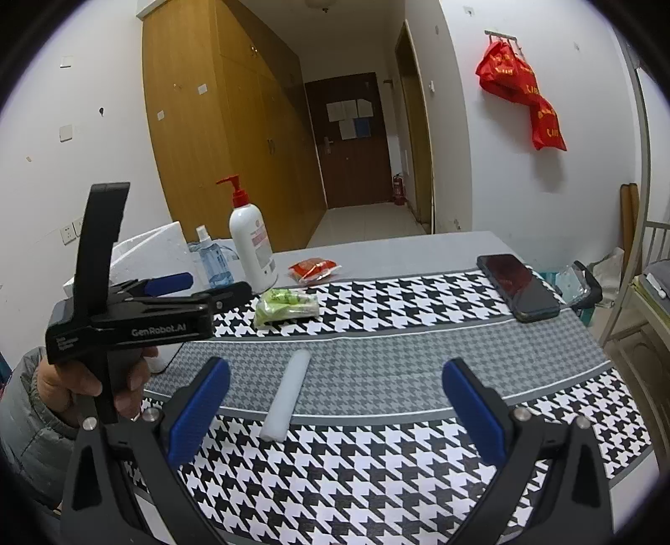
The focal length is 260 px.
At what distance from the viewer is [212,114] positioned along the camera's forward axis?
1.115 metres

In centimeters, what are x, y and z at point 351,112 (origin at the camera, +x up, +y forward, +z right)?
(249.9, 309.9, 23.7)

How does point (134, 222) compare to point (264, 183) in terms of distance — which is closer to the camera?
point (134, 222)

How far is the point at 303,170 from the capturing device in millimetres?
2776

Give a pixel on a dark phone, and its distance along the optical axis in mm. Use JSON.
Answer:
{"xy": [517, 287], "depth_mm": 295}

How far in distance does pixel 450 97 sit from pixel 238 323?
1493 mm

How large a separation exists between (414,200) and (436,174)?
112.1 centimetres

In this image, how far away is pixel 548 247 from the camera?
1.169 m

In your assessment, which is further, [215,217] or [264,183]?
[264,183]

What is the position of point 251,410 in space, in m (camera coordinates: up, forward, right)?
(-0.126, 0.227, -0.085)

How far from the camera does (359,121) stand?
3164 mm

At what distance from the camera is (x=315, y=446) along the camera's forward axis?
7.32 inches

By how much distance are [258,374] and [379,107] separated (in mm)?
3875

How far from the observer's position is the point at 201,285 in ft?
1.310

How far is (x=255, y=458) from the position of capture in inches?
7.04

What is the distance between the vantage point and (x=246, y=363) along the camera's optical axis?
0.949 feet

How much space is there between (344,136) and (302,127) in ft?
2.589

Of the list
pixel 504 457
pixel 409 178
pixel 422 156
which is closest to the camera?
pixel 504 457
